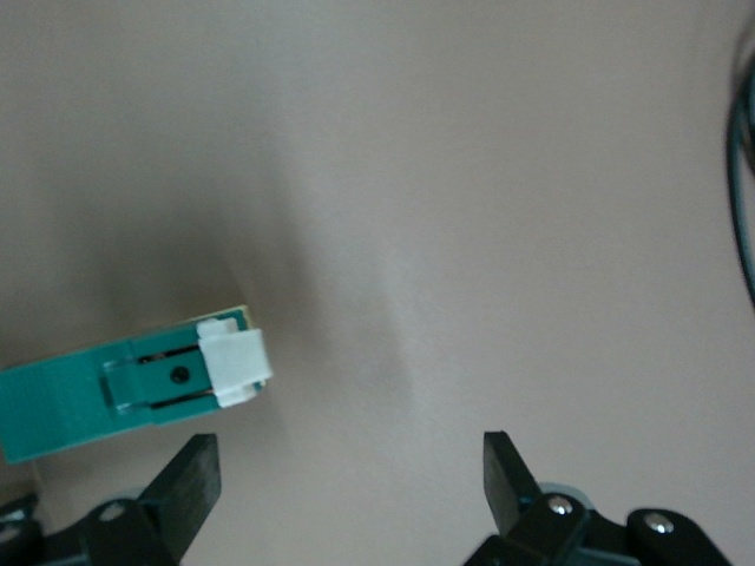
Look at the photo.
### distance from camera to the narrow green load switch seen at column 201, row 366?
(A) 21 cm (B) 32 cm (C) 14 cm
A

### What planar move lines the claw up with the narrow green load switch seen at column 201, row 366, no forward motion?
(A) right by 7 cm / up by 2 cm (B) left by 7 cm / up by 2 cm
B

